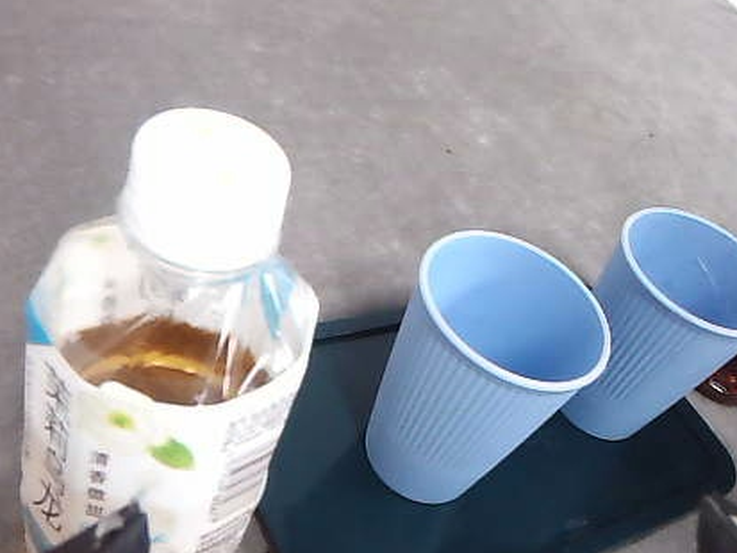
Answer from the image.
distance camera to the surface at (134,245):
6.6 in
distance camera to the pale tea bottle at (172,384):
6.8 in
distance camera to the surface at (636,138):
27.3 in
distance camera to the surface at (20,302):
15.4 in
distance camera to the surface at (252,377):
7.1 in
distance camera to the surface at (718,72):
33.6 in
